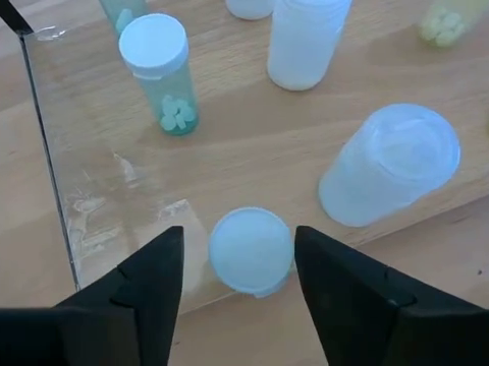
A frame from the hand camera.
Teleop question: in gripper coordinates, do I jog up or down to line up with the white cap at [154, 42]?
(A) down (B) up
(B)
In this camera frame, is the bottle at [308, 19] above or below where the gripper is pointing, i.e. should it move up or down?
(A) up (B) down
(A)
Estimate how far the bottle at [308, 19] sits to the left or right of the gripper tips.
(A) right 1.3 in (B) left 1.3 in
(A)
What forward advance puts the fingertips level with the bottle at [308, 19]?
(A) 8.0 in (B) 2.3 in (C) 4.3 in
(B)
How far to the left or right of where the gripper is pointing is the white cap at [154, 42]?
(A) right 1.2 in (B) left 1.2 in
(B)
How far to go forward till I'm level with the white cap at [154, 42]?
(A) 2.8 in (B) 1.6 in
(B)
